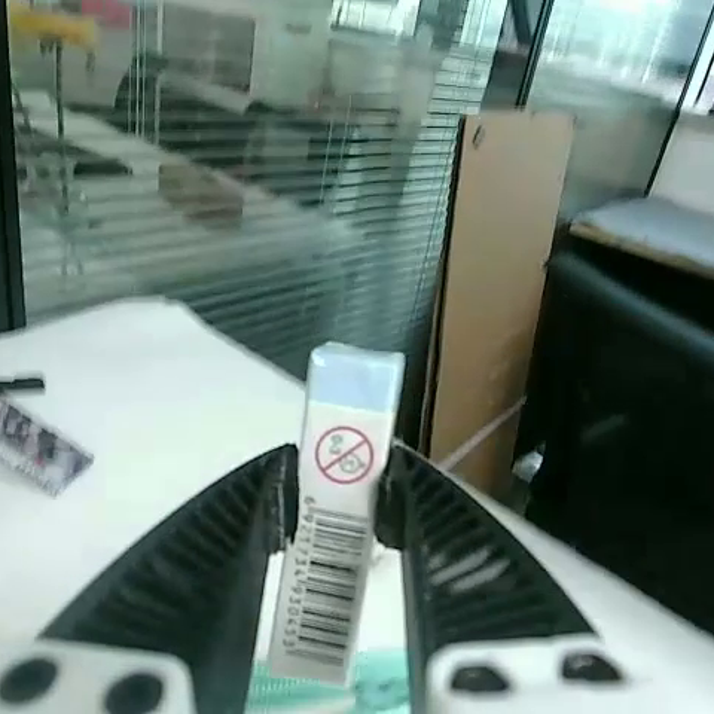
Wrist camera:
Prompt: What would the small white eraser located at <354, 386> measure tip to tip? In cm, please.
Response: 7.0

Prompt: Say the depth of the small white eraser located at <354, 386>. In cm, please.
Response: 13.2

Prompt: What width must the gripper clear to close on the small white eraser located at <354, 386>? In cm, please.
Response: 1.5

